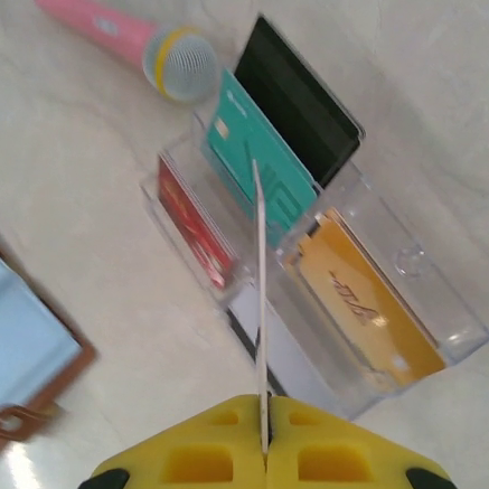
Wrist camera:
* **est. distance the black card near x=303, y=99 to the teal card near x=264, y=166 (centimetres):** 4
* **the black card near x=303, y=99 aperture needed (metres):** 0.03
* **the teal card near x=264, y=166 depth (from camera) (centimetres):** 25
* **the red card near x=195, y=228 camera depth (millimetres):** 284
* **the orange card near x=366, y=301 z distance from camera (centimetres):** 22
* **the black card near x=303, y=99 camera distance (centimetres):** 22
